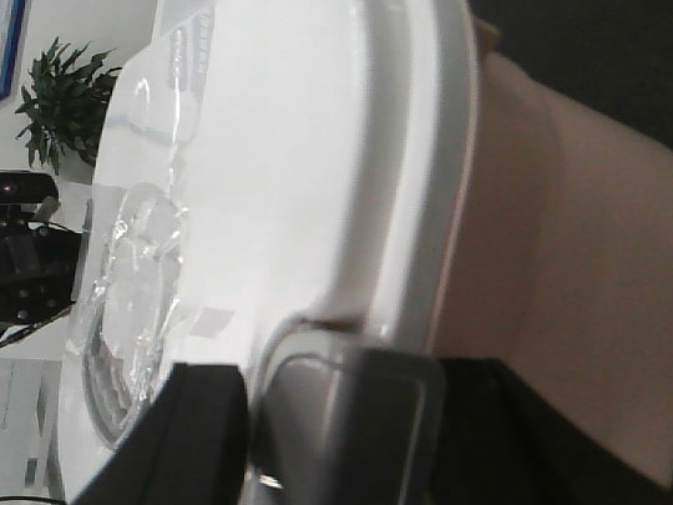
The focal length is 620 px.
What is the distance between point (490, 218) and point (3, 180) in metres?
0.41

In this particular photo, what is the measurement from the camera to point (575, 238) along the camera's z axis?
0.437 feet

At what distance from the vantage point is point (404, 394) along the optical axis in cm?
8.6

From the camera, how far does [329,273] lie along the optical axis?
9.8 cm

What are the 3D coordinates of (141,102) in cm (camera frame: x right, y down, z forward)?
(-6.4, -4.9, 20.3)

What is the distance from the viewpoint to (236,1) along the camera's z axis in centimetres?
14.9

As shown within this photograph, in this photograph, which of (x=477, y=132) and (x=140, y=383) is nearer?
(x=477, y=132)

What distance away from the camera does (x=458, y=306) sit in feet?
0.37

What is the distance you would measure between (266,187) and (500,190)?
4.6 cm

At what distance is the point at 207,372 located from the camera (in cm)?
9.7

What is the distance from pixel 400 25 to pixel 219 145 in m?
0.06

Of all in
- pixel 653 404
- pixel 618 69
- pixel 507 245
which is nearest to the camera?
pixel 507 245

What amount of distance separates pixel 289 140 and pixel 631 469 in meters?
0.08

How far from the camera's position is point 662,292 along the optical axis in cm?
14.9

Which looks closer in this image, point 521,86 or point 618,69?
point 521,86

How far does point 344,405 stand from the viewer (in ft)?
0.28

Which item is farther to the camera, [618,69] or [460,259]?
[618,69]

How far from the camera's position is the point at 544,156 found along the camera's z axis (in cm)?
12.6

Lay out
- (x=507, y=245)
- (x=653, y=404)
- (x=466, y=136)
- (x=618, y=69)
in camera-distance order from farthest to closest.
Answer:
(x=618, y=69), (x=653, y=404), (x=507, y=245), (x=466, y=136)

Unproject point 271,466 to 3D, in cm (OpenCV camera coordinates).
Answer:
(-1.0, 3.4, 10.0)

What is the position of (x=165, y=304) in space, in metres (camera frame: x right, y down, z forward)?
(-0.045, 0.014, 0.164)

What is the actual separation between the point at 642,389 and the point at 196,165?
123 millimetres

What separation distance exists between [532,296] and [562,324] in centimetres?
1.2
